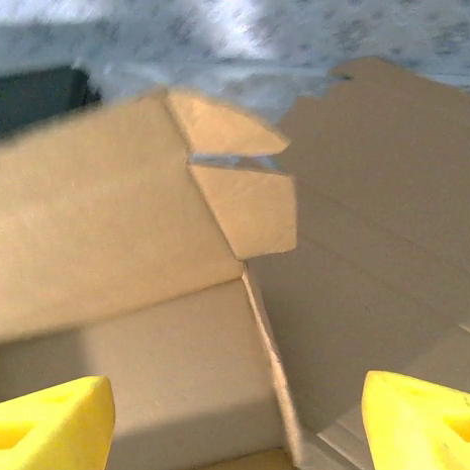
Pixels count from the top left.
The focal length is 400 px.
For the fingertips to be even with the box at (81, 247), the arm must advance 135 millimetres.
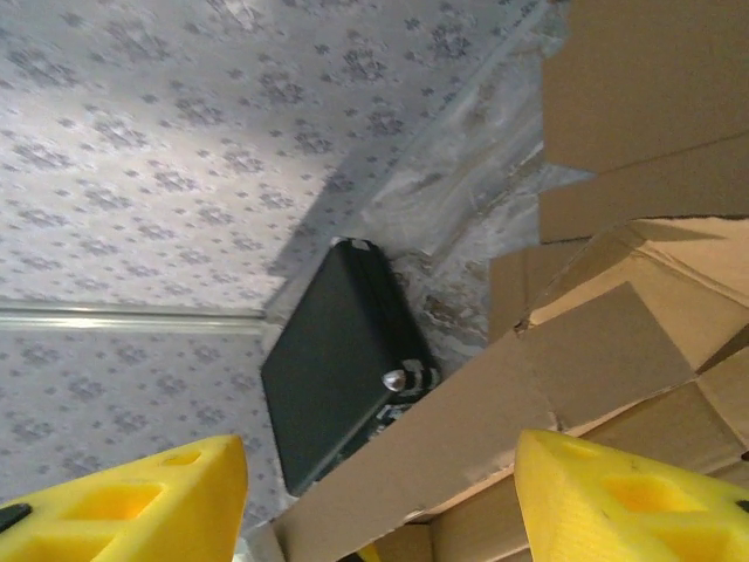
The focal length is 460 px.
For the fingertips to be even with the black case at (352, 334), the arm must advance 352 millimetres.
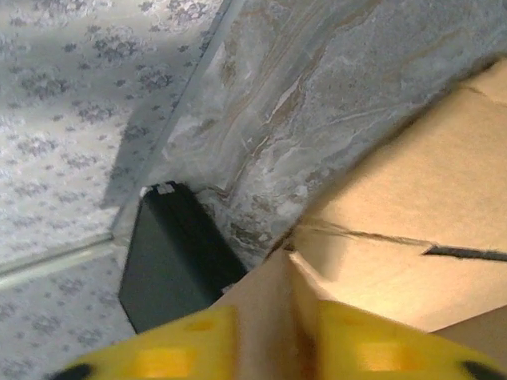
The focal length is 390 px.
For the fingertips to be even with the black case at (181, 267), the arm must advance 314 millimetres.
